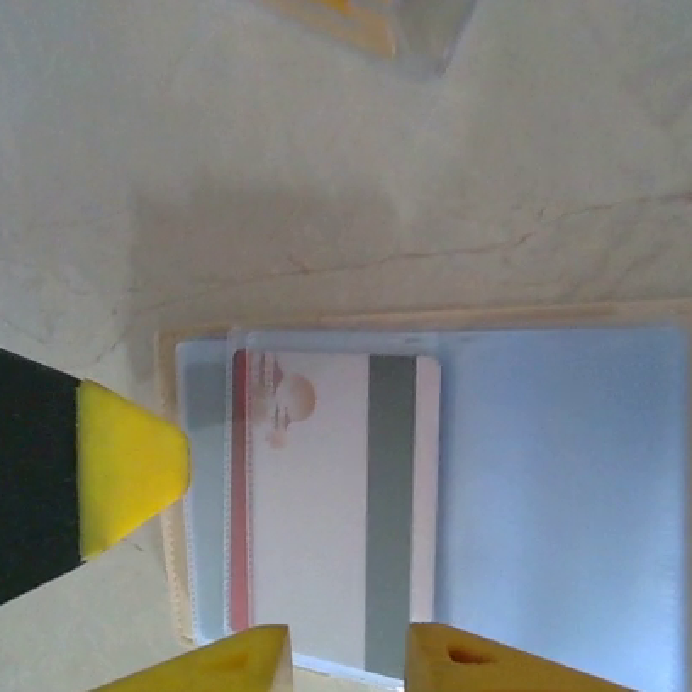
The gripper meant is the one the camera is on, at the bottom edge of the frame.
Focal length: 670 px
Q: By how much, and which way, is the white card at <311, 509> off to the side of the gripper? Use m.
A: 0.009 meters left
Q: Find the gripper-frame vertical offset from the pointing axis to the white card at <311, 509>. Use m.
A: 0.033 meters down
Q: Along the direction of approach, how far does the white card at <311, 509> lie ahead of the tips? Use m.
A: 0.084 meters
